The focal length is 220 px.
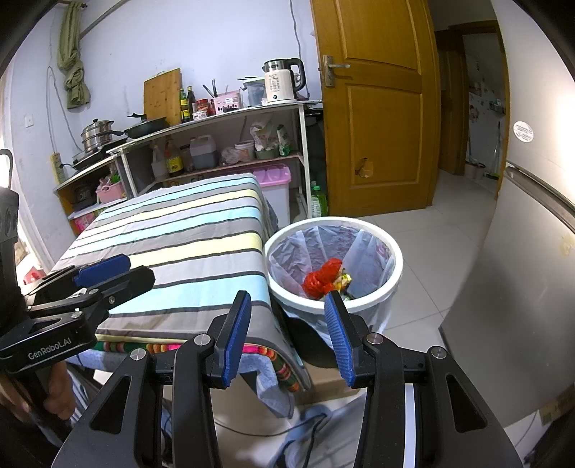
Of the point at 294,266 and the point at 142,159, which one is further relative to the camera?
the point at 142,159

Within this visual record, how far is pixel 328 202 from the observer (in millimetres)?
1284

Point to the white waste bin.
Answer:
(391, 277)

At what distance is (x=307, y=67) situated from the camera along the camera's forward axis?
111.8cm

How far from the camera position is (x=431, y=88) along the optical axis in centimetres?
89.3

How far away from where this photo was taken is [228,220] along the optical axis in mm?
404

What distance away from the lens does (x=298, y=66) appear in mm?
839

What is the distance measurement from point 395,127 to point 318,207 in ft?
2.208

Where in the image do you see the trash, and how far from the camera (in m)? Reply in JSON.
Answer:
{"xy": [323, 277], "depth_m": 0.436}

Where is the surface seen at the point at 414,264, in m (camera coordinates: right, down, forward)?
(0.630, 0.107, 0.953)

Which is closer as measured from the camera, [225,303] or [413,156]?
[225,303]

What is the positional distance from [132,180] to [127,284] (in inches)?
48.90

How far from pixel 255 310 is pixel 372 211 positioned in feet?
4.211

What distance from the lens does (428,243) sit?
1067 millimetres

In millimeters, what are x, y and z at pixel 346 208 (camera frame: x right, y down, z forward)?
(372, -207, 1308)

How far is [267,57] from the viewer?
3.488ft

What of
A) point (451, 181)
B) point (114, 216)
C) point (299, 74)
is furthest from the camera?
point (451, 181)

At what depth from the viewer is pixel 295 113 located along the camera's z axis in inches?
49.86

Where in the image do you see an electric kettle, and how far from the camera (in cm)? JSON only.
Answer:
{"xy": [282, 81], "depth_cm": 82.0}

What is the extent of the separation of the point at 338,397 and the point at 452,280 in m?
0.763

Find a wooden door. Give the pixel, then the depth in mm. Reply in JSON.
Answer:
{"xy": [380, 107], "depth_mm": 977}
